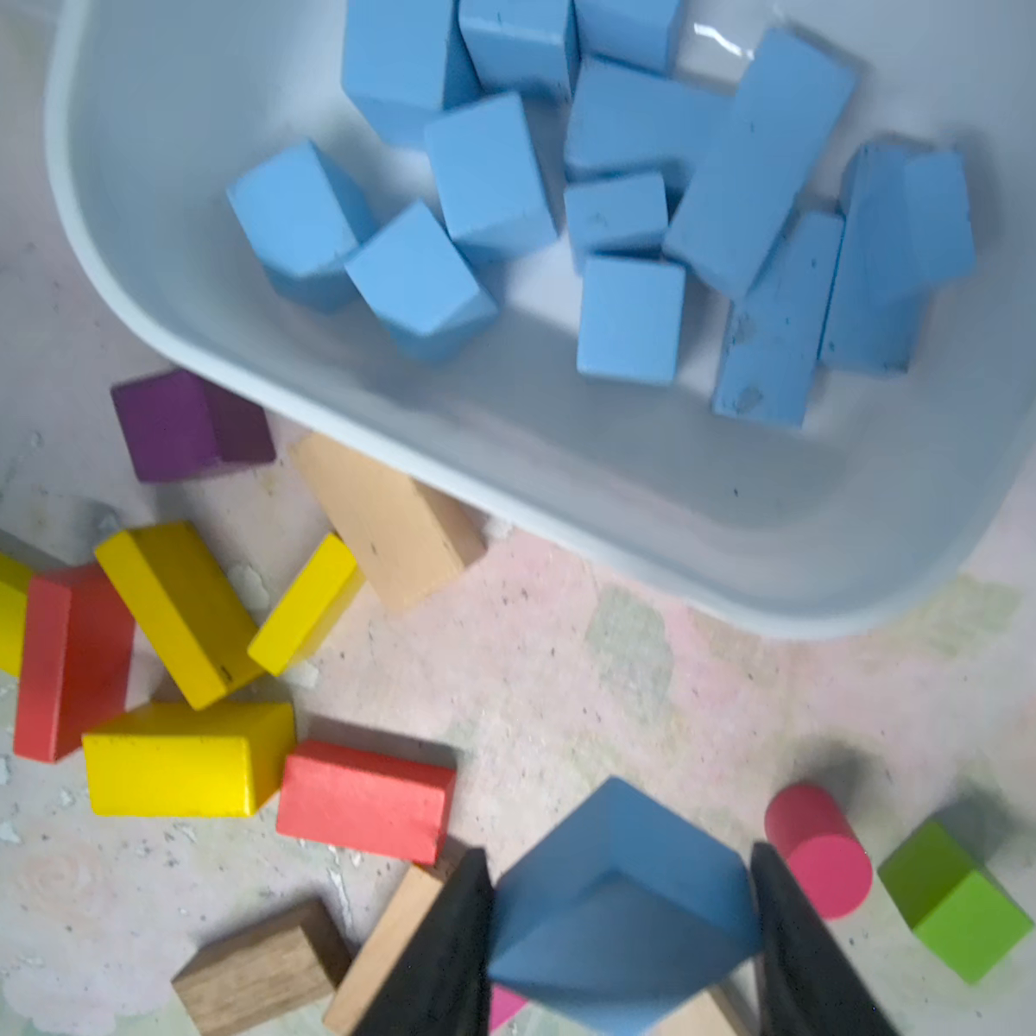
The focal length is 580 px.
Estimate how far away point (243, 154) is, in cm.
18.3
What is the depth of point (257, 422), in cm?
20.1
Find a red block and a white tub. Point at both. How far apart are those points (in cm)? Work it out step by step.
Red block: pixel (76, 638), depth ≈ 19.5 cm
White tub: pixel (675, 494), depth ≈ 20.8 cm
Gap across the image ≈ 20.8 cm
Depth gap = 20.8 − 19.5 = 1.3 cm
Straight-line distance = √(gap across the image² + depth gap²) = √(20.8² + 1.3²) = 20.8 cm
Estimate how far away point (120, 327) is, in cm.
20.8
